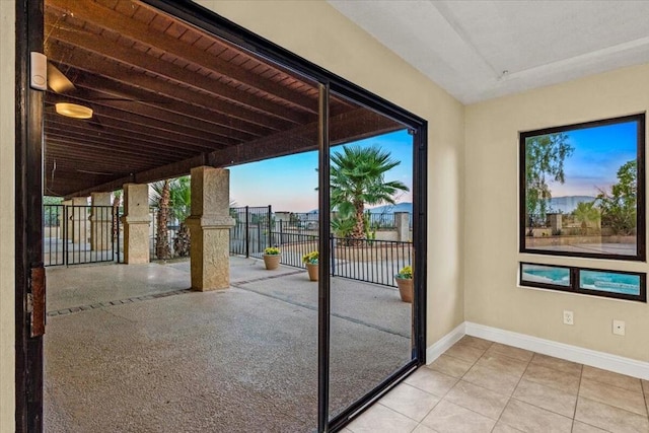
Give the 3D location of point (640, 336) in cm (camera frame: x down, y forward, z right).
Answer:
(99, 259, 260)

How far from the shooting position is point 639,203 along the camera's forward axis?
2.62 m

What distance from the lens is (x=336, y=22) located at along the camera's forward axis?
188cm

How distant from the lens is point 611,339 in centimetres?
271

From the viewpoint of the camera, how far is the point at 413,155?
284 cm

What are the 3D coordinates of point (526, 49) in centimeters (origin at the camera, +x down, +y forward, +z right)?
(-127, 239, 154)

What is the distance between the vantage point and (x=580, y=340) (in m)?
2.86

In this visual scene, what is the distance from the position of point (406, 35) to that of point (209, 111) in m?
1.52

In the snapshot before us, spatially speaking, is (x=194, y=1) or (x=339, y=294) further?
(x=339, y=294)

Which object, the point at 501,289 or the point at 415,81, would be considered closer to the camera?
the point at 415,81

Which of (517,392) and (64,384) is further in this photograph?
(517,392)

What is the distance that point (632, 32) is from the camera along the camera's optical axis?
2.17 meters

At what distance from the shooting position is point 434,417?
208 centimetres

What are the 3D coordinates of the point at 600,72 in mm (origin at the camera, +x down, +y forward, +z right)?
(-1241, 2707, 2381)

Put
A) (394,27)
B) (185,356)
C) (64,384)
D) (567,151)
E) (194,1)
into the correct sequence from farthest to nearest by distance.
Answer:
(567,151) → (185,356) → (394,27) → (64,384) → (194,1)

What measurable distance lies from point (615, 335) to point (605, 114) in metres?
1.91

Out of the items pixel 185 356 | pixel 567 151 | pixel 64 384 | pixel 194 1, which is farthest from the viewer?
pixel 567 151

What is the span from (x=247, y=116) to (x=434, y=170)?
173 centimetres

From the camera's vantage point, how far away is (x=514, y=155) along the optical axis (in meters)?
3.19

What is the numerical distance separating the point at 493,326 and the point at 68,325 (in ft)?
11.8

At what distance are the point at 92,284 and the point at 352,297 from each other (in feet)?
8.23

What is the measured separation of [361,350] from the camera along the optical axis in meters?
2.90

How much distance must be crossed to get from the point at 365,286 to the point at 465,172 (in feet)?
5.60
